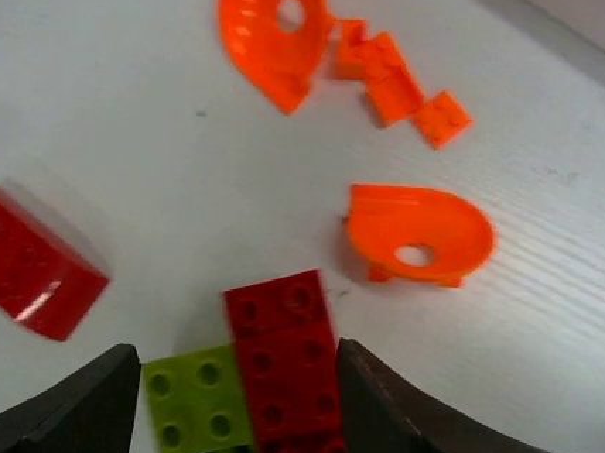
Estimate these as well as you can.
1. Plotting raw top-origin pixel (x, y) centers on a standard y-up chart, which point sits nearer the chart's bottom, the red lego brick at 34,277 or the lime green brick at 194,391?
The red lego brick.
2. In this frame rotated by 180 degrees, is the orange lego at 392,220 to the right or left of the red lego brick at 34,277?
Left.
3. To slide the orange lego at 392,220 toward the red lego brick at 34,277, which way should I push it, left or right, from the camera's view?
Left.
